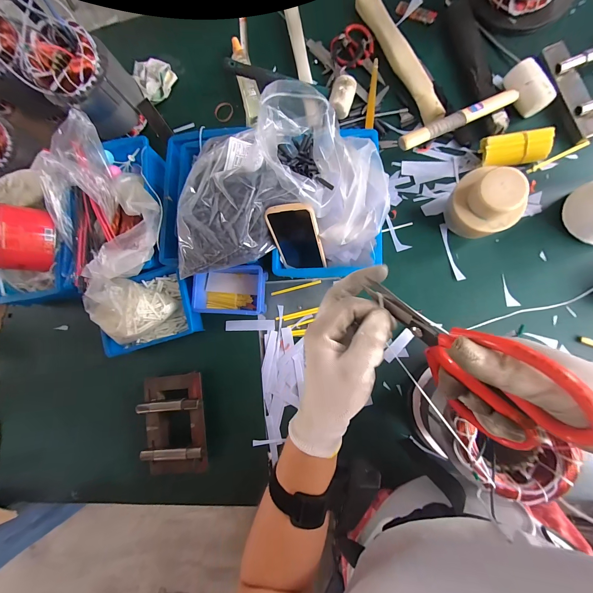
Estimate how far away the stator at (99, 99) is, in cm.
58.6
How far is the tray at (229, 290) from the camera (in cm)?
56.0
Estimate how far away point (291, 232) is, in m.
0.473
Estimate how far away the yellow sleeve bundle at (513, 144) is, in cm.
51.6
